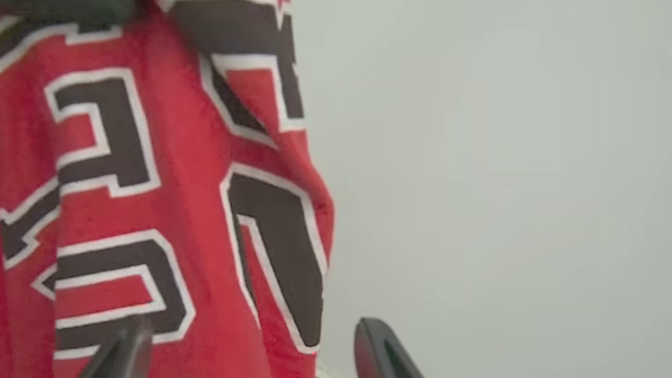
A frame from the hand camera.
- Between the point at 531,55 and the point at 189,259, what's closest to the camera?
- It's the point at 189,259.
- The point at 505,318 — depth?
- 25.1 inches from the camera.
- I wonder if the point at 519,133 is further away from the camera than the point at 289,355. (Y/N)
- Y
